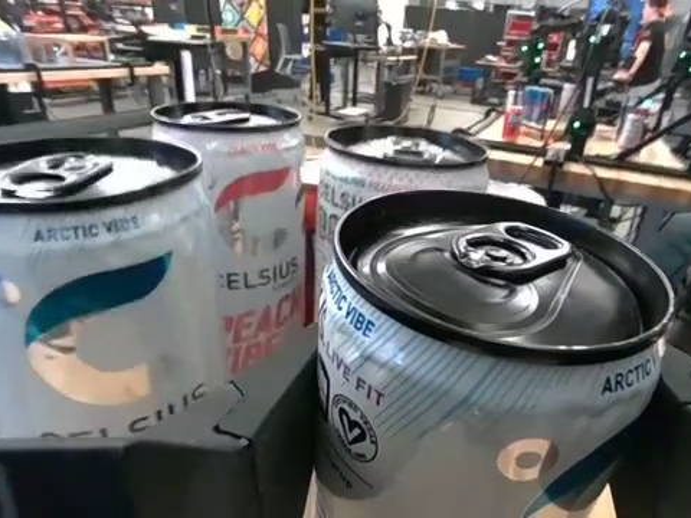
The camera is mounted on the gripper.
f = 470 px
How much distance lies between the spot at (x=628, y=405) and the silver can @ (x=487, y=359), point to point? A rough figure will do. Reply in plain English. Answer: They're about 23 millimeters apart.
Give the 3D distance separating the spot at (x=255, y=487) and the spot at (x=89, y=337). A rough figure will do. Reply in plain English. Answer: Around 60 millimeters.
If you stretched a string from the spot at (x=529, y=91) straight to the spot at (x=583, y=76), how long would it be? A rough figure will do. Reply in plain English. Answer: About 334 millimeters apart.
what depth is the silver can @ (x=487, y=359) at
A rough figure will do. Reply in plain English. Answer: It's roughly 60 millimeters from the lens.
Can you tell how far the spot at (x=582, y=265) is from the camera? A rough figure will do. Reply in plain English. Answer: It's roughly 82 millimeters from the lens.
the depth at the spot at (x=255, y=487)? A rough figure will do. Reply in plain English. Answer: About 54 millimeters.
